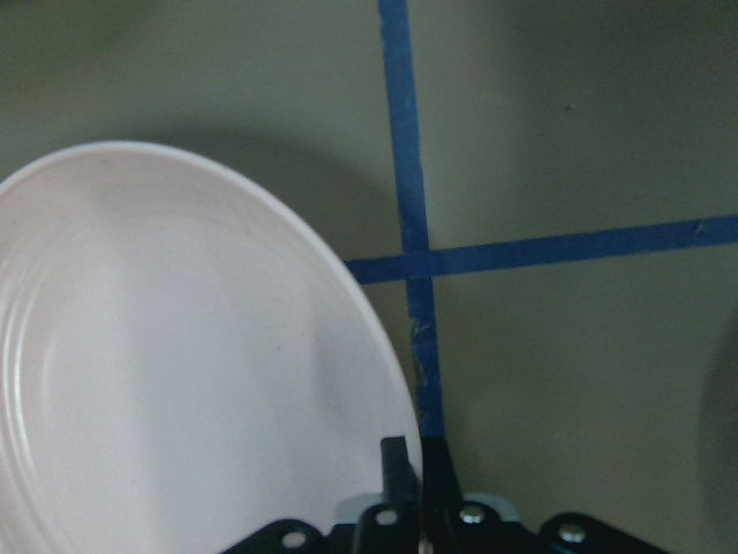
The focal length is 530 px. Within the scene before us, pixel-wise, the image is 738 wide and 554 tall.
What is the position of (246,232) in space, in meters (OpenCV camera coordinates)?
(-0.043, -0.015, 0.179)

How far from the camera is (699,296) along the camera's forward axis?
0.191 m

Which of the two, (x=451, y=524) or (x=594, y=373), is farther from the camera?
(x=594, y=373)

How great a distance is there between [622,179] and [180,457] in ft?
0.631

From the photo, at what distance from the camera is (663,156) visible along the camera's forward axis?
18.4 centimetres

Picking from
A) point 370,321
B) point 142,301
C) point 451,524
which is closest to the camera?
point 451,524

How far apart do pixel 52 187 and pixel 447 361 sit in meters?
0.149

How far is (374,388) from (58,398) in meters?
0.132

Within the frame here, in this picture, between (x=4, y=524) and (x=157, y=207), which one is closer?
(x=157, y=207)

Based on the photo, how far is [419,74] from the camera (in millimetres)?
186

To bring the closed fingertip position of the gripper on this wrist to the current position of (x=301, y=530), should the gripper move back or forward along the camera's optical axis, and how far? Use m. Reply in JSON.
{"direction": "back", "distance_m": 0.054}

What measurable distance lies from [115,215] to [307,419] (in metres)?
0.097

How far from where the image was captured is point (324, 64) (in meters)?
0.189

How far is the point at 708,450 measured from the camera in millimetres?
200

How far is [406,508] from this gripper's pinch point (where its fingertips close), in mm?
43

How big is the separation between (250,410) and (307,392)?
24 mm

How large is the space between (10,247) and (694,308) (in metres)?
0.246

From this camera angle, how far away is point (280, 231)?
17.6 centimetres

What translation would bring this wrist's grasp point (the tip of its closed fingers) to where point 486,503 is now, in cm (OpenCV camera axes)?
(1.3, -0.8, -4.2)

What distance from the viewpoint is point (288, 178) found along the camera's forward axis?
19.7 centimetres

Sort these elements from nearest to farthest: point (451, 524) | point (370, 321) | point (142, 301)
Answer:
point (451, 524) < point (370, 321) < point (142, 301)

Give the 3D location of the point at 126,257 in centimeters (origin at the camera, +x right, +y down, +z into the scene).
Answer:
(-8.9, -0.7, 19.2)

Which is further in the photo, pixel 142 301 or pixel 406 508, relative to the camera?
pixel 142 301

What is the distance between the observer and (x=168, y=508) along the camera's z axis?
8.17 inches

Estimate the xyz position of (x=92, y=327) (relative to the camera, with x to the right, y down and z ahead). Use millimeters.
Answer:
(-108, 20, 204)

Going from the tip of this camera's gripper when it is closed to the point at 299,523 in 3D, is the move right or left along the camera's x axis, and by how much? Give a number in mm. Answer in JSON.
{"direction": "left", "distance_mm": 27}

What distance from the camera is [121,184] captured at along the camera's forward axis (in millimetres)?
175
